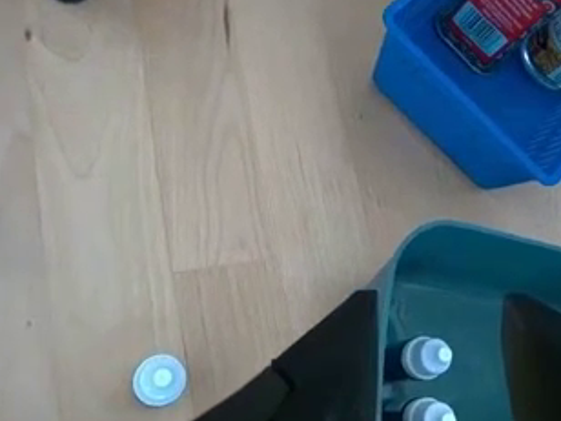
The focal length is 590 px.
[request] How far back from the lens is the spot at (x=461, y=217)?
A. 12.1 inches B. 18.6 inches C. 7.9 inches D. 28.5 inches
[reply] A
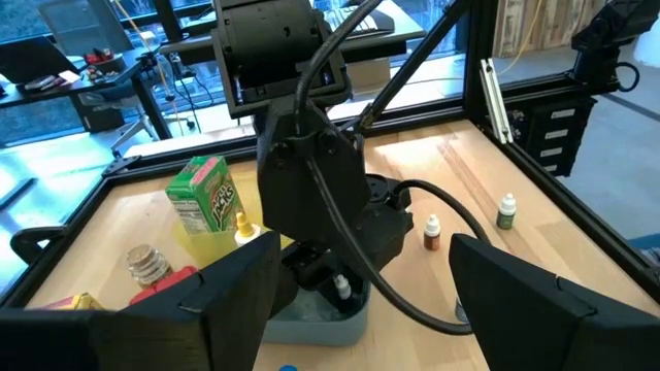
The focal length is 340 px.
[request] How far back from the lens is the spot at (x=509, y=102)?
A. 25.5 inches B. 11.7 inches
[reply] A
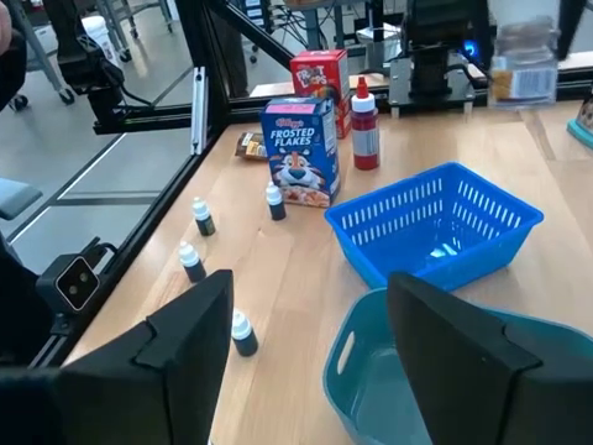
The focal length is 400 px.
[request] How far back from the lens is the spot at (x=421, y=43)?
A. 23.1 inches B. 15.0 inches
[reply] A
